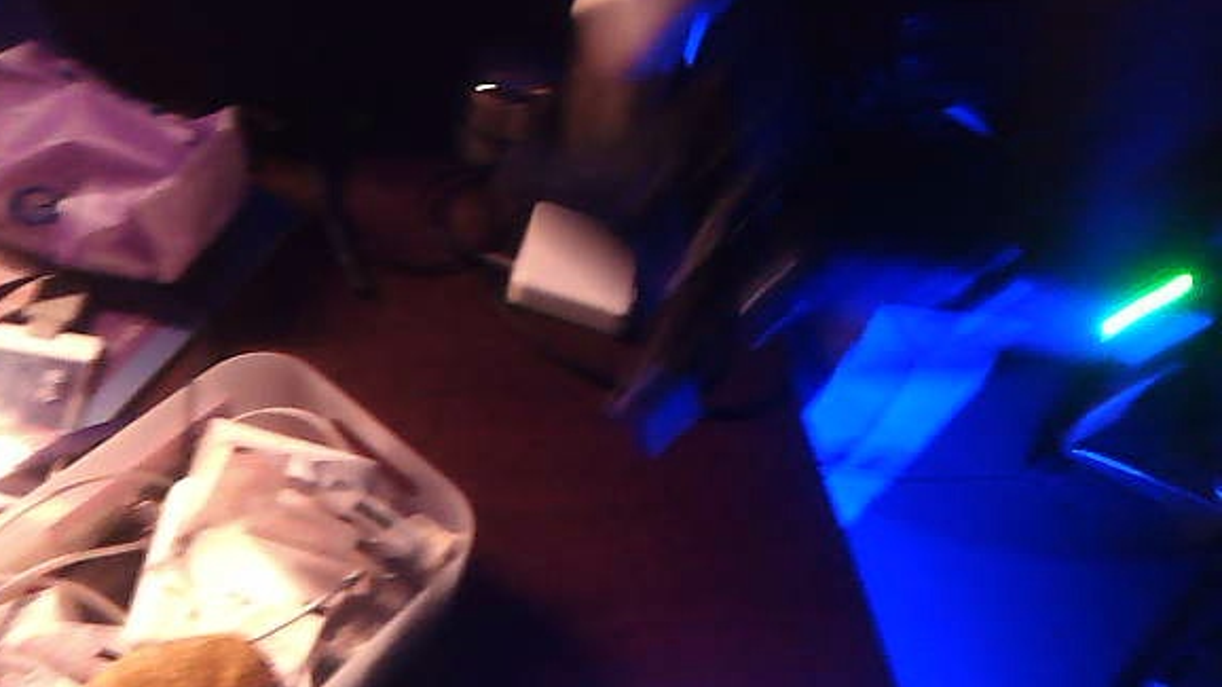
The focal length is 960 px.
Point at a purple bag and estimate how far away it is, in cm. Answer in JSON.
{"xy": [45, 161], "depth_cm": 50.3}
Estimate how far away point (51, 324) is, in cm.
53.0
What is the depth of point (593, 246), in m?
0.623
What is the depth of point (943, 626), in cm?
148.0
